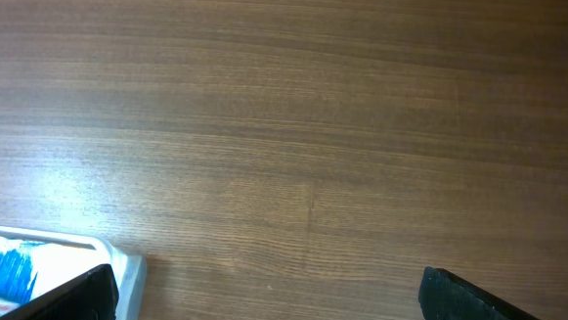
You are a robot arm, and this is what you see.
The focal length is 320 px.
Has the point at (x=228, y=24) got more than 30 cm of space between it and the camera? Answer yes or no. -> Yes
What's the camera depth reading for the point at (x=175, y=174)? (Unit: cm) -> 35.7
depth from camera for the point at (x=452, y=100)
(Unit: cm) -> 38.5
